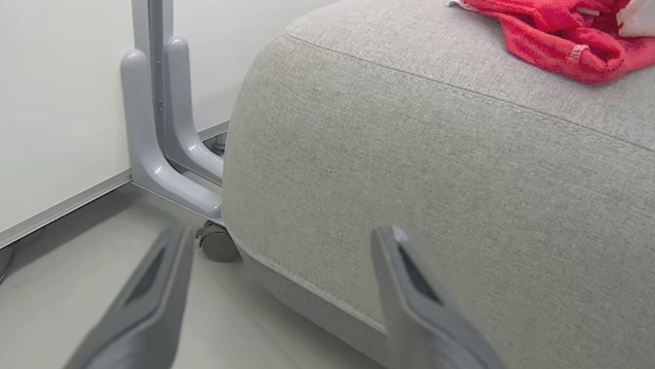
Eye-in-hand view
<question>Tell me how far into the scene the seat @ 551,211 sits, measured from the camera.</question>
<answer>12 in</answer>
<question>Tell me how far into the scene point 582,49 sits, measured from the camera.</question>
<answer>12 in</answer>
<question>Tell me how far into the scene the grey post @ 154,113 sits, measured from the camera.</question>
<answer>26 in</answer>
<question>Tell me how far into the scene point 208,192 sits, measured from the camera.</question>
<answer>25 in</answer>
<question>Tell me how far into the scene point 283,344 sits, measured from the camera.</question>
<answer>21 in</answer>
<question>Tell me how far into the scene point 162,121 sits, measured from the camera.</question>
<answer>27 in</answer>
